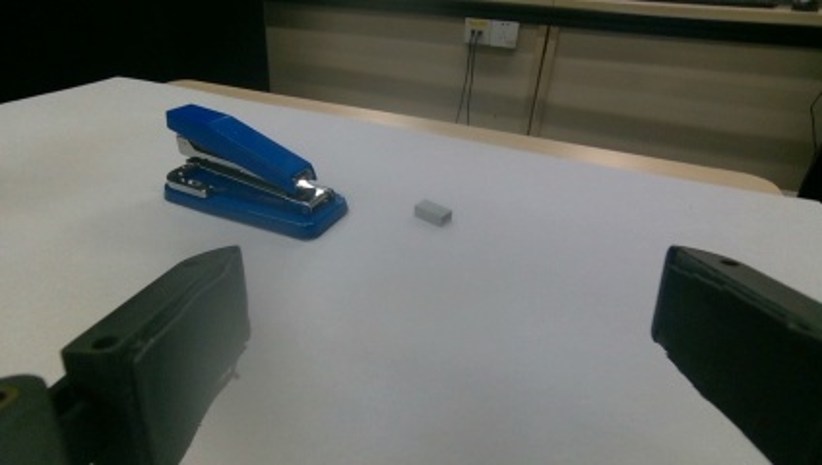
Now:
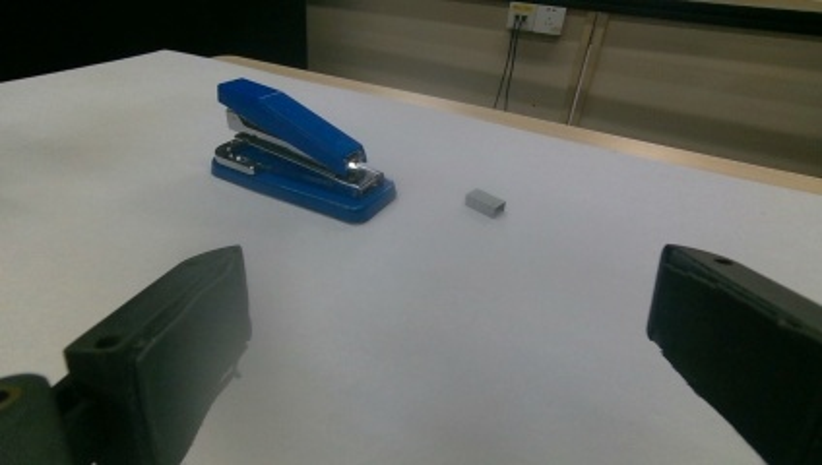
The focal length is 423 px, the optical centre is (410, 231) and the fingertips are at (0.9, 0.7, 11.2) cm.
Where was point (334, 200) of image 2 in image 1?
[286, 218]
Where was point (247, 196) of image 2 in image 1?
[200, 219]
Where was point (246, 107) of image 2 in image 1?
[196, 132]
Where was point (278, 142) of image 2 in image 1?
[229, 165]
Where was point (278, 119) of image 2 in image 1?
[227, 142]
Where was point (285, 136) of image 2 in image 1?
[236, 159]
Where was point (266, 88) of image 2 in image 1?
[216, 112]
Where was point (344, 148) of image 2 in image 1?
[292, 167]
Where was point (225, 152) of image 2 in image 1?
[177, 177]
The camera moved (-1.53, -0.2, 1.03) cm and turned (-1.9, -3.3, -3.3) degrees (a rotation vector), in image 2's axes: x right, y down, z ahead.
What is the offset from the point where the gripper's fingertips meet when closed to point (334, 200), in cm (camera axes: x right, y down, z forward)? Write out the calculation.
In image 1: (286, 218)
Lens distortion: small
With the camera's turn undone = (286, 218) rotated by (1.9, 3.3, 3.3) degrees = (313, 198)
Parallax in x = 313 - 334 = -21 px
Pixels from centre = 313 - 410 = -97 px
Depth = (focal length * move right - pixels from centre * move ahead) / parallax = (423 * (-1.53) - (-97) * 1.03) / (-21) = (-647.19 - (-99.91)) / (-21) = -547.28 / (-21) = 26.1 cm
Right of the camera = (x - centre x) * depth / focal length = (334 - 410) * 26.1 / 423 = -4.7 cm
Down from the camera = (y - centre y) * depth / focal length = (200 - 231) * 26.1 / 423 = -1.9 cm
Offset = (right, down, depth) - fingertips = (-4.7, -1.9, 26.1) - (0.9, 0.7, 11.2) = (-5.6, -2.6, 14.9) cm
Is that point where the fingertips would close? no
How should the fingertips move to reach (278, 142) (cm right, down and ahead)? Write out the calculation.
In image 1: (229, 165)
Lens distortion: small
With the camera's turn undone = (229, 165) rotated by (1.9, 3.3, 3.3) degrees = (261, 143)
Parallax in x = 261 - 278 = -17 px
Pixels from centre = 261 - 410 = -149 px
Depth = (focal length * move right - pixels from centre * move ahead) / parallax = (423 * (-1.53) - (-149) * 1.03) / (-17) = (-647.19 - (-153.47)) / (-17) = -493.72 / (-17) = 29.0 cm
Right of the camera = (x - centre x) * depth / focal length = (278 - 410) * 29.0 / 423 = -9.0 cm
Down from the camera = (y - centre y) * depth / focal length = (142 - 231) * 29.0 / 423 = -6.1 cm
Offset = (right, down, depth) - fingertips = (-9.0, -6.1, 29.0) - (0.9, 0.7, 11.2) = (-9.9, -6.8, 17.8) cm
Is that point where the fingertips would close? no
